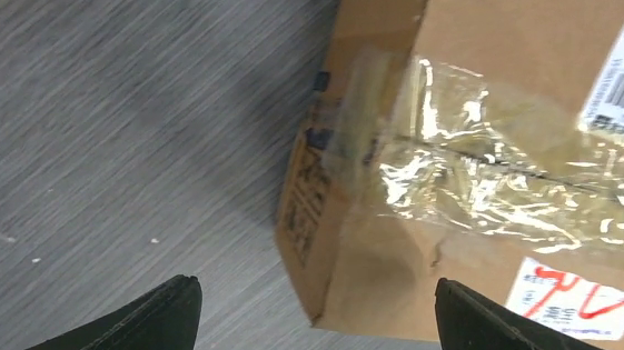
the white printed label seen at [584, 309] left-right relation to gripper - Right
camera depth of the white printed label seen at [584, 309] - 8 in
